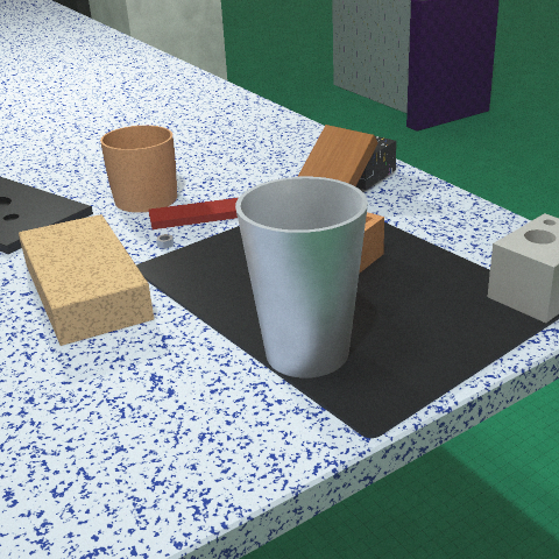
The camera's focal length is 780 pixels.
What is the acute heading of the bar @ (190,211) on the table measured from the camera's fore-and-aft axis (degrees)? 79°.
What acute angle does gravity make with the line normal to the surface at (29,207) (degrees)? 0°.
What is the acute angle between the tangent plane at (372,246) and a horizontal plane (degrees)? 90°.
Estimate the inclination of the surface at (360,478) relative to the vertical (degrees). 0°.
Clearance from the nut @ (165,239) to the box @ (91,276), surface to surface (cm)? 4 centimetres.
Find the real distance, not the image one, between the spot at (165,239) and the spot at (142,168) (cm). 8 centimetres.
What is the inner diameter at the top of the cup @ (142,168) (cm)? 6 centimetres.
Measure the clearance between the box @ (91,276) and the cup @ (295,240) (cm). 9 centimetres.
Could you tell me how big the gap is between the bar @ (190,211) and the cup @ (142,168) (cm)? 1 centimetre.
